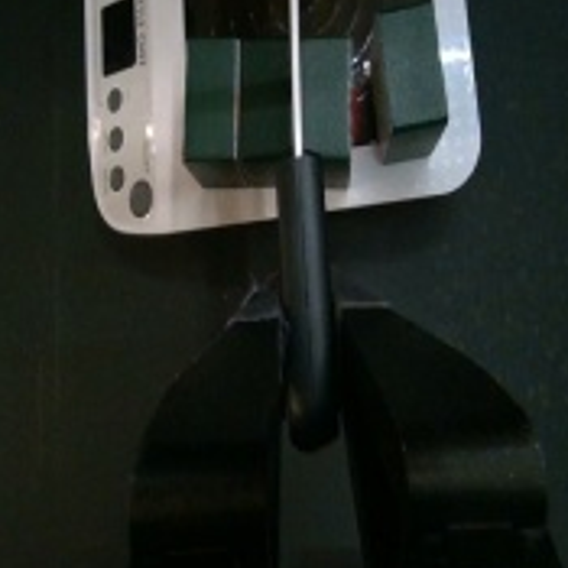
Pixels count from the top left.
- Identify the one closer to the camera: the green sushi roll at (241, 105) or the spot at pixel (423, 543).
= spot at pixel (423, 543)
